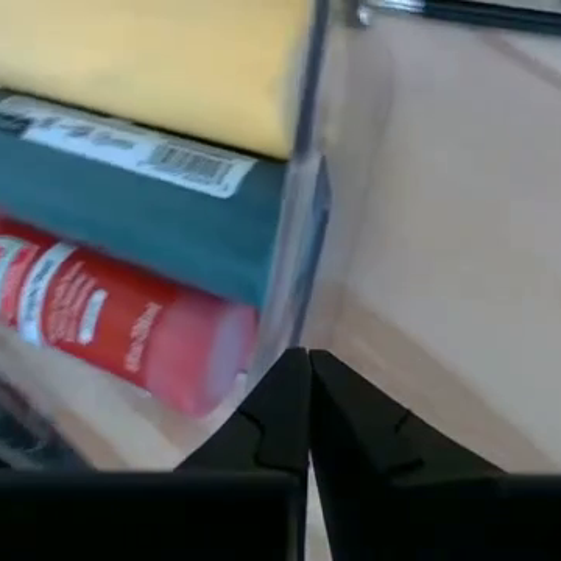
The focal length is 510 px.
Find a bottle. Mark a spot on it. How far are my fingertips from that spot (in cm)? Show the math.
Where the fingertips would meet: at (309, 368), depth ≈ 10.9 cm
Bottle: at (158, 332), depth ≈ 17.7 cm
Forward = object depth − fingertip depth = 17.7 − 10.9 = 6.8 cm
Right of the fingertips ≈ -4.6 cm
Down from the fingertips ≈ -0.1 cm
Total distance = √(forward² + right² + down²) = √(6.8² + (-4.6)² + (-0.1)²) = 8.2 cm
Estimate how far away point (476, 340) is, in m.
0.18
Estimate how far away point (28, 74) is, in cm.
18.4
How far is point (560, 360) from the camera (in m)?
0.17
